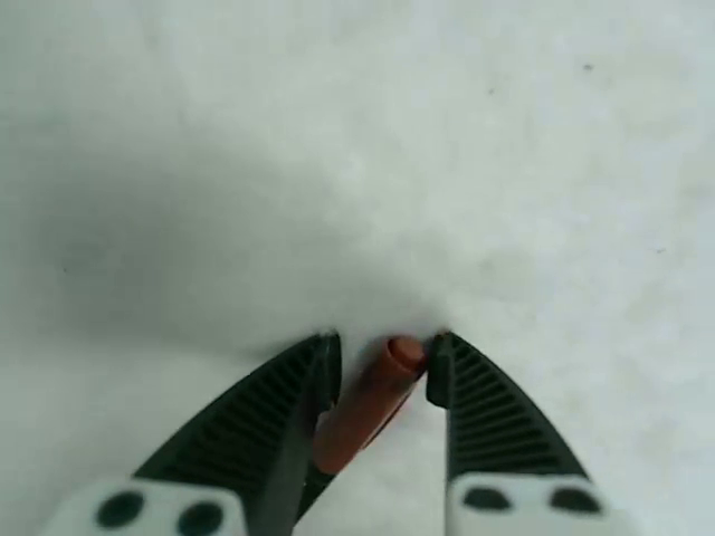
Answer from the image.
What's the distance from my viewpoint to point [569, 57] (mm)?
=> roughly 102 millimeters
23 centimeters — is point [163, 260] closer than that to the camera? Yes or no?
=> yes
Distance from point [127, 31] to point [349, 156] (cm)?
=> roughly 5.0 centimeters
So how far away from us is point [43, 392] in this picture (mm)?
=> roughly 148 millimeters
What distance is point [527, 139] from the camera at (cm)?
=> roughly 11.1 centimeters
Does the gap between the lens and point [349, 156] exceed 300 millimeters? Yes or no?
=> no
